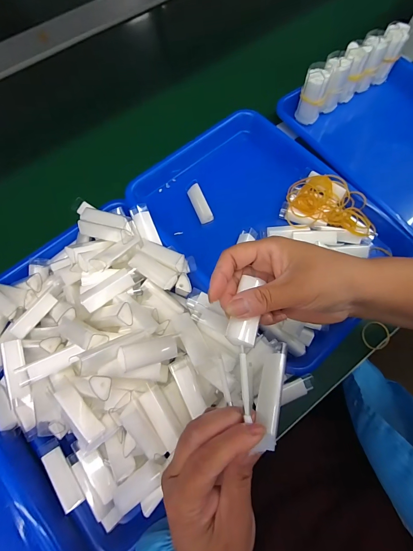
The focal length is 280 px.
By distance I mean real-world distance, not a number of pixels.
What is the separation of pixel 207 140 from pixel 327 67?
19.5 centimetres

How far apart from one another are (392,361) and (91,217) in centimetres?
78.8

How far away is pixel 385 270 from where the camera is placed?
0.213 m

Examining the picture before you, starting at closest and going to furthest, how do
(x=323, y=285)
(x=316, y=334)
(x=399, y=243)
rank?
(x=323, y=285), (x=316, y=334), (x=399, y=243)

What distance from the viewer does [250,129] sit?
0.433 m

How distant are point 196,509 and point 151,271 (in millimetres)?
215

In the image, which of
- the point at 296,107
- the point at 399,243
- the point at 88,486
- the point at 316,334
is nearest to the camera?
the point at 88,486

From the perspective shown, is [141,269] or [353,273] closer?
[353,273]

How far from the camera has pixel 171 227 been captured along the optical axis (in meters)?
0.389

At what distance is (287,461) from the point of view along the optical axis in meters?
0.347

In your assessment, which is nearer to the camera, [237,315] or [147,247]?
[237,315]

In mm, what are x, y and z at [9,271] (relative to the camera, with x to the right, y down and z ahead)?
(-252, -5, 359)

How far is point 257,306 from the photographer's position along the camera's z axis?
202mm

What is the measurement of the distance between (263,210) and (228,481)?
1.039ft

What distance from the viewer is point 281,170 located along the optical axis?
418mm

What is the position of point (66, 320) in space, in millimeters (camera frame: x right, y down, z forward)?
(-145, 46, 291)

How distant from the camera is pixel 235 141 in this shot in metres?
0.437

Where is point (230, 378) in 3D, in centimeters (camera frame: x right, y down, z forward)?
(2.3, 10.0, 27.2)

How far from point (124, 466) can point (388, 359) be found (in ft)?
2.403

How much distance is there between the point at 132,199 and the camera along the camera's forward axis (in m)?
0.381

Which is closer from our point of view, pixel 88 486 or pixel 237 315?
pixel 237 315

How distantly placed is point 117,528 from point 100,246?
28.9 centimetres

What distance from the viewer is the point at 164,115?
0.688 metres
